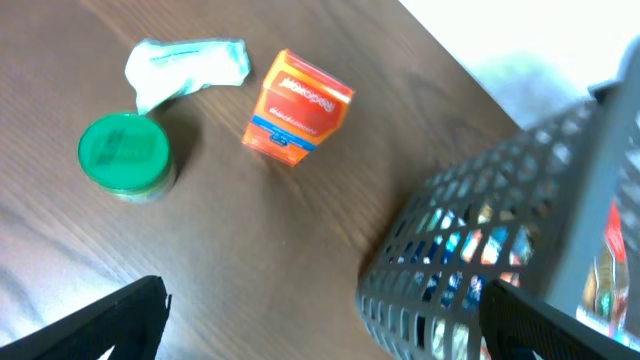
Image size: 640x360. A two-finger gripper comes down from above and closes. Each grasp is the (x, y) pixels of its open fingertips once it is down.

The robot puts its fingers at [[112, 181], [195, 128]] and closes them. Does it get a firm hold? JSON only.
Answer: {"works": false, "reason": "finger_hits_object"}

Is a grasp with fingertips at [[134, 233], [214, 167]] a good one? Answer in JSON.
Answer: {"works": false, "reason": "misses"}

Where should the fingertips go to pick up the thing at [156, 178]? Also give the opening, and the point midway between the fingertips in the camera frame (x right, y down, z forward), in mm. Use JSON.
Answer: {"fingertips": [[86, 189], [175, 132]], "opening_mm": 88, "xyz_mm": [-171, -19, 290]}

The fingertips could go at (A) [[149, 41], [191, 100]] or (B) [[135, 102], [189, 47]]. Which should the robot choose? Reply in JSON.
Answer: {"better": "A", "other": "slips"}

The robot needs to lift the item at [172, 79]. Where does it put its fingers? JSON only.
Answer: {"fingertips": [[165, 36], [185, 109]]}

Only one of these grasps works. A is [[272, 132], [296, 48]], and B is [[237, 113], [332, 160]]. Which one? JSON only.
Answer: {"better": "A", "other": "misses"}

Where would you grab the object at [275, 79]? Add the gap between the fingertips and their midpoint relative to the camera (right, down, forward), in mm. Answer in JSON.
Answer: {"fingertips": [[247, 95], [346, 121]], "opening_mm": 90, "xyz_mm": [-20, -62, 282]}

